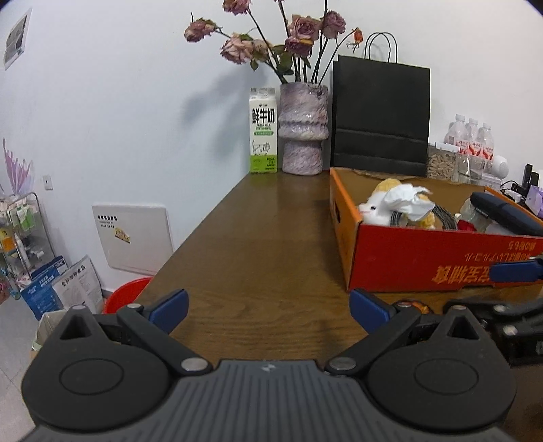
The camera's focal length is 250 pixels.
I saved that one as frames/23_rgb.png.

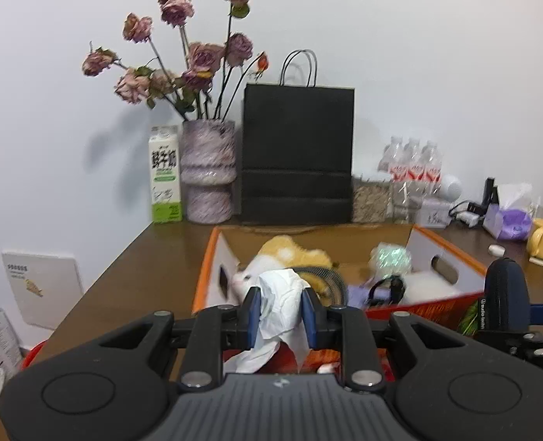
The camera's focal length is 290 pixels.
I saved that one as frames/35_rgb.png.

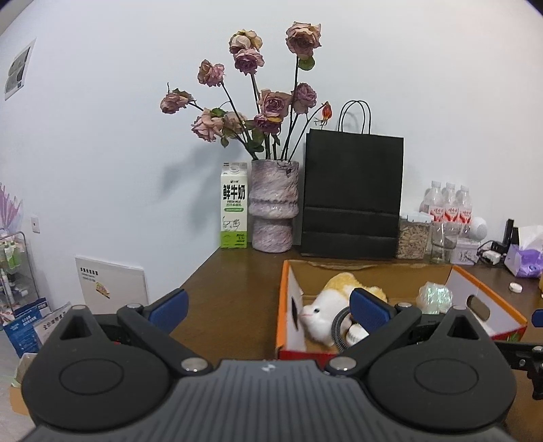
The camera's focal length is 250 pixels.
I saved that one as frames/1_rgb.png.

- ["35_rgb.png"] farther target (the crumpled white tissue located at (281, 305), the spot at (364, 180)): The spot at (364, 180)
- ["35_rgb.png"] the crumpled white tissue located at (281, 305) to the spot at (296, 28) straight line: 0.756 meters
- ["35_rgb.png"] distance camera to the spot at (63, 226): 0.771 meters
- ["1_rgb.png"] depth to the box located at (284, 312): 0.255 meters
